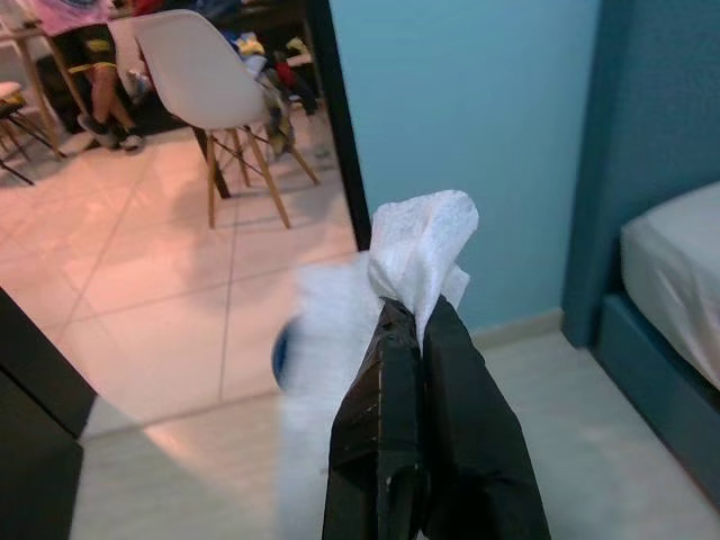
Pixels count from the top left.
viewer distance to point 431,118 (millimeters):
727
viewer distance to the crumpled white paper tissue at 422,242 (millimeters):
94
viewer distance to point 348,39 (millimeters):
633
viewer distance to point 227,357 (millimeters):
1216
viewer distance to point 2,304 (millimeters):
937
